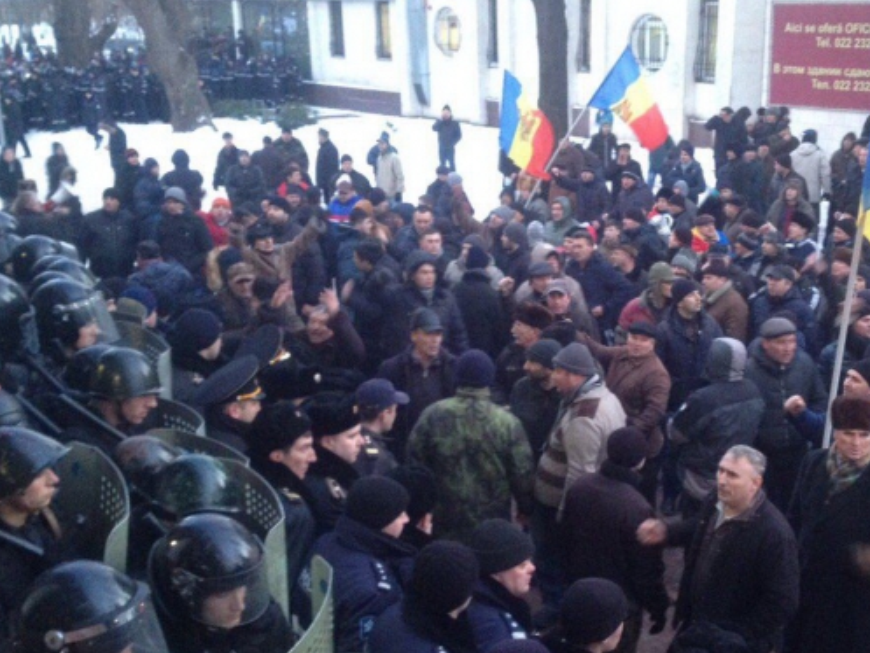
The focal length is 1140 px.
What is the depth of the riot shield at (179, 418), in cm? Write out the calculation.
Opposite edges: (149, 417), (205, 425)
True span ≈ 27.0 cm
Span in the image = sqrt((205 - 149)^2 + (425 - 417)^2) = 57 px
Depth = focal length * true span / span in the image = 1140 * 27.0 / 57 = 540.0 cm
